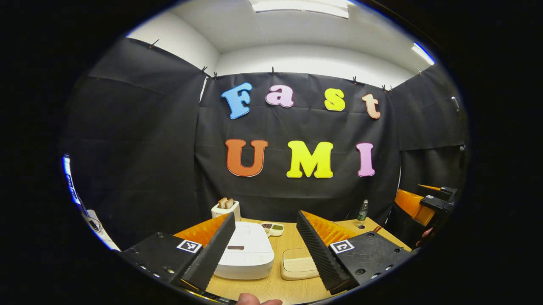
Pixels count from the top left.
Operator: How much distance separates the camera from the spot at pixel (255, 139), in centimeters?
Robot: 95.9 centimeters.
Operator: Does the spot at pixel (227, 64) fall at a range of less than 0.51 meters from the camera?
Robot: No.
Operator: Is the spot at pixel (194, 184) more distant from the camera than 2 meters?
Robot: No.
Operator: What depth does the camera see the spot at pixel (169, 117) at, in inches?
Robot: 27.2 inches.
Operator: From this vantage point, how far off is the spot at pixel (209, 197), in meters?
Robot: 0.931 meters.
